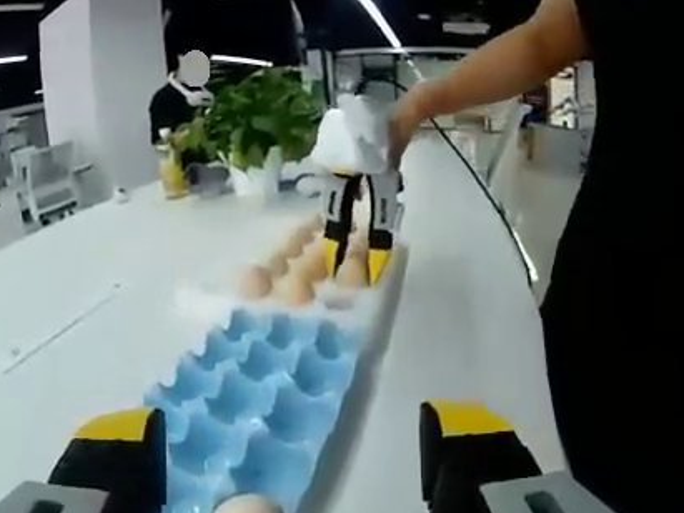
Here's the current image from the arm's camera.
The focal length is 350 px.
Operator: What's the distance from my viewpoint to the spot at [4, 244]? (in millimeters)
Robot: 1571 millimetres
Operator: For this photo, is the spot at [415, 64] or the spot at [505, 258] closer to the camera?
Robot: The spot at [505, 258]
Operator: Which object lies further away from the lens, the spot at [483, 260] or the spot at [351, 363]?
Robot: The spot at [483, 260]
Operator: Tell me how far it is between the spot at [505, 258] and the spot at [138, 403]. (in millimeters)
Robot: 541 millimetres
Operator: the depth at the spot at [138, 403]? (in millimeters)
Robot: 263 millimetres
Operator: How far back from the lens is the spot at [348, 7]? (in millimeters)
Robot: 3779 millimetres
